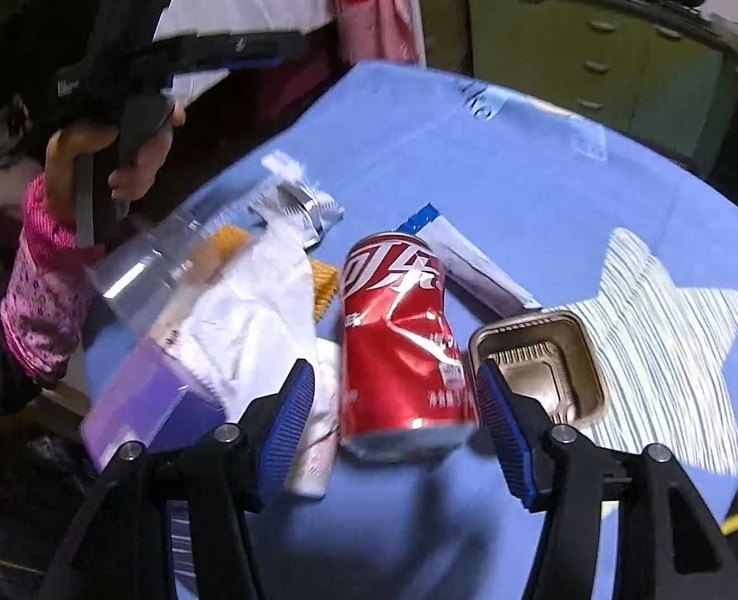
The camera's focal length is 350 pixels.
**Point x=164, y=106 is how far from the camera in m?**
0.168

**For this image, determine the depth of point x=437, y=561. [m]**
0.140

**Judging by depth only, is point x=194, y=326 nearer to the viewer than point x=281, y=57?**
Nope

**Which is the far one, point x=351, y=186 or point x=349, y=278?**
point x=351, y=186

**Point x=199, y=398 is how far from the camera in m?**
0.146

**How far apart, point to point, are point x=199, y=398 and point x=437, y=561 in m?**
0.146

